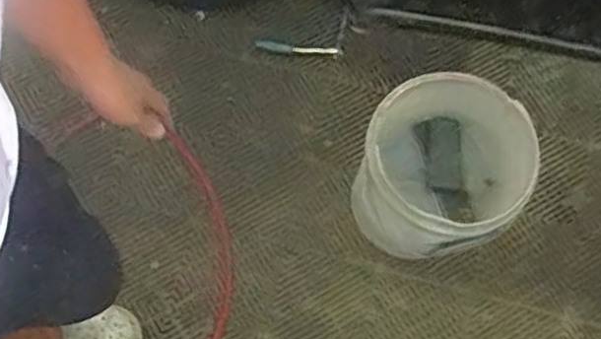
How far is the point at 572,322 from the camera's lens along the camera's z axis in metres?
1.460

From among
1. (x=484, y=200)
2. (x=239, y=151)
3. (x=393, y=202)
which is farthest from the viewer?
(x=239, y=151)

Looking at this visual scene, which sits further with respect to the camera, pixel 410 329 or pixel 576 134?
pixel 576 134

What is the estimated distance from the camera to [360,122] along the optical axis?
5.217ft

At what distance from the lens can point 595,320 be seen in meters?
1.460

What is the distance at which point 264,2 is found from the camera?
1.647 metres

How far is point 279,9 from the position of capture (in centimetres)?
164.3

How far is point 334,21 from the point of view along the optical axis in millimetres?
1639

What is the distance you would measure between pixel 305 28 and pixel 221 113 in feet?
0.902

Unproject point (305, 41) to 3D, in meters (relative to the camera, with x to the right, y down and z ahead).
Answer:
(0.009, -0.289, 1.642)

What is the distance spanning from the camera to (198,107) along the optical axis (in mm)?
1628

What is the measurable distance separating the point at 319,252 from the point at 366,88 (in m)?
0.393

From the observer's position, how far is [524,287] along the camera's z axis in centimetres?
150.3

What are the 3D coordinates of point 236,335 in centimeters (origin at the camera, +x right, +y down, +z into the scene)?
(-13.4, 34.9, 142.9)

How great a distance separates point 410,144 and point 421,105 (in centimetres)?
7.8

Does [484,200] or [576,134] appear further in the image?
[576,134]

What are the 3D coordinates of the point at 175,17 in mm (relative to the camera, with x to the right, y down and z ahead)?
(-295, -353, 1657)

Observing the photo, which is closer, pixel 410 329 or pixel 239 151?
pixel 410 329

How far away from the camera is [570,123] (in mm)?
1627

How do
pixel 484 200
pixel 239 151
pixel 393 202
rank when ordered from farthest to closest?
pixel 239 151, pixel 484 200, pixel 393 202

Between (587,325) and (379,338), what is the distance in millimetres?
426

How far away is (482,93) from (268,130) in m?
0.512

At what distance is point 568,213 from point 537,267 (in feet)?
0.434
